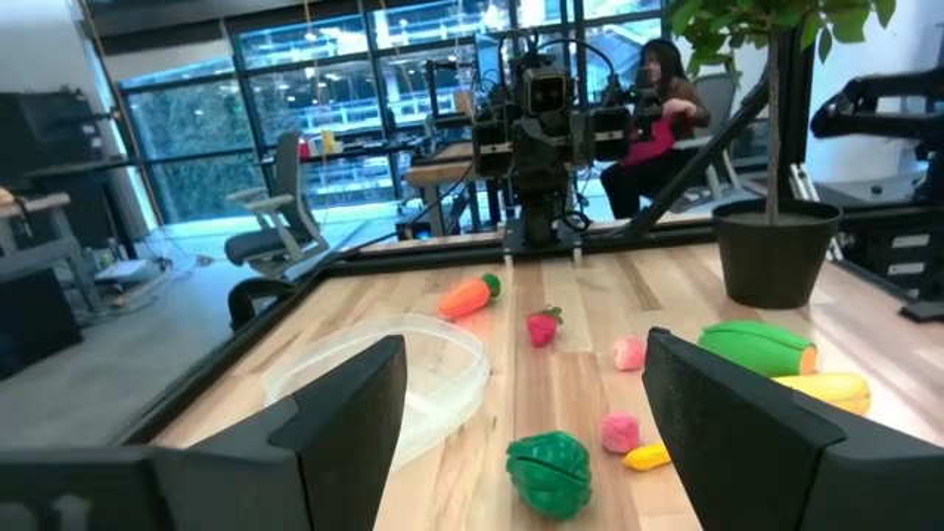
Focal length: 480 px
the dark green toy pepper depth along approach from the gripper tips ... 13 cm
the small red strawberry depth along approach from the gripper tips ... 36 cm
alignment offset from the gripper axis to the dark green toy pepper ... right: 3 cm; down: 15 cm
